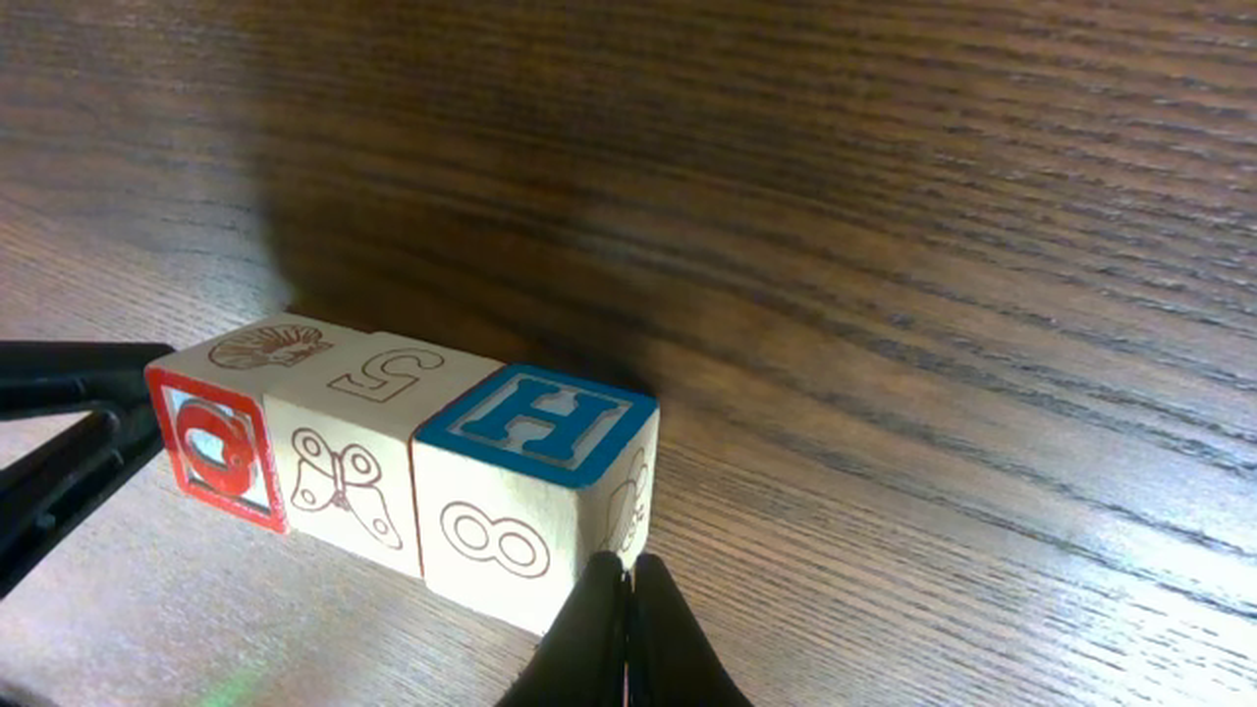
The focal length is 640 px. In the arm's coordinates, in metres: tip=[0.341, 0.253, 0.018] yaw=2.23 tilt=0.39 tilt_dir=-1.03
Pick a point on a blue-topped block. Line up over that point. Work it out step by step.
Blue-topped block: pixel (535, 456)
Spot straight below the gripper: (676, 492)
Error right in the picture ≈ -0.015 m
Error up in the picture ≈ 0.018 m
Picture right, in the arm's axes = (cos(yaw), sin(yaw)) = (cos(2.23), sin(2.23)) = (-0.612, 0.790)
Picture up, in the arm's axes = (-sin(yaw), cos(yaw)) = (-0.790, -0.612)
Move = error right * picture right + error up * picture up = -0.015 * (-0.612, 0.790) + 0.018 * (-0.790, -0.612) = (-0.005, -0.023) m
New position = tip + move = (0.341, 0.253) + (-0.005, -0.023) = (0.336, 0.230) m
Length of the move = sqrt((-0.005)^2 + (-0.023)^2) = 0.024 m
Lined up already (within 0.02 m)? 0.024 >= 0.02, so no
